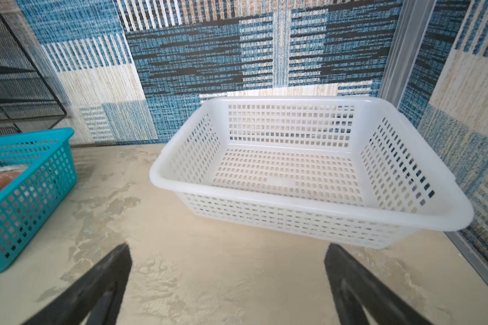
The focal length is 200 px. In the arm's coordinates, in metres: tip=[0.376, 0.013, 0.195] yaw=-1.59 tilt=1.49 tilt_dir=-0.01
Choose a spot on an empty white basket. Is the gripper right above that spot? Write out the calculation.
Empty white basket: at (302, 203)
Where the gripper would land: below the image
Error right in the image ≈ 0.068 m
Error up in the image ≈ 0.089 m
Image right, in the arm's axes = (cos(yaw), sin(yaw)) = (cos(-1.59), sin(-1.59)) = (-0.019, -1.000)
Image up, in the arm's axes = (-sin(yaw), cos(yaw)) = (1.000, -0.019)
Move = error right · image right + error up · image up = 0.068 · (-0.019, -1.000) + 0.089 · (1.000, -0.019) = (0.088, -0.070) m
Goal = tip + move = (0.376, 0.013) + (0.088, -0.070) = (0.464, -0.057) m
Length of the move = √(0.088² + (-0.070)²) = 0.112 m
Lined up (within 0.02 m)? 0.112 ≥ 0.02, so no
